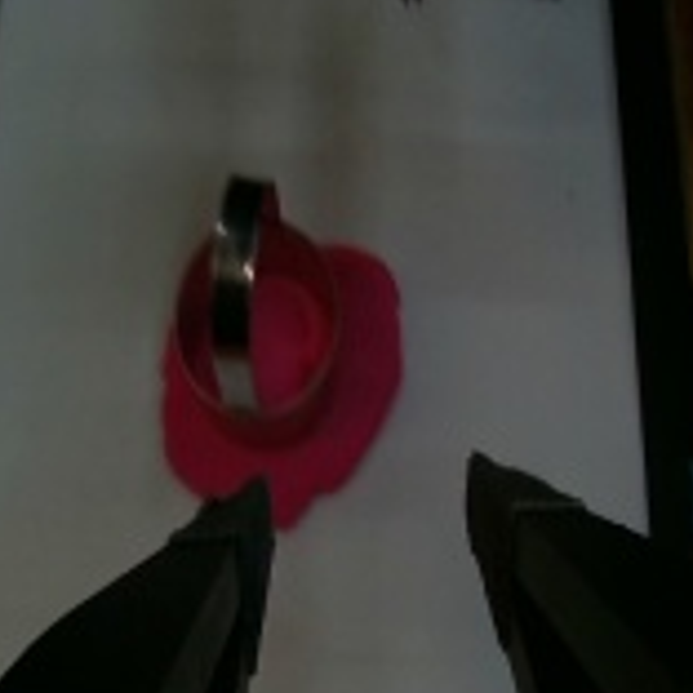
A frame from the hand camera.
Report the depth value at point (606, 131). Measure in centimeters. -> 30.4 centimeters.
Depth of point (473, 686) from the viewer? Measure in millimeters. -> 238 millimeters.
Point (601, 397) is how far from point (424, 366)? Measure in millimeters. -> 69 millimeters.
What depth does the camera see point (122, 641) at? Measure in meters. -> 0.082 meters.
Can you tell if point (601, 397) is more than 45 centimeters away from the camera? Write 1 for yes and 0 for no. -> 0
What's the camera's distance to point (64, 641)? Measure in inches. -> 3.2 inches.
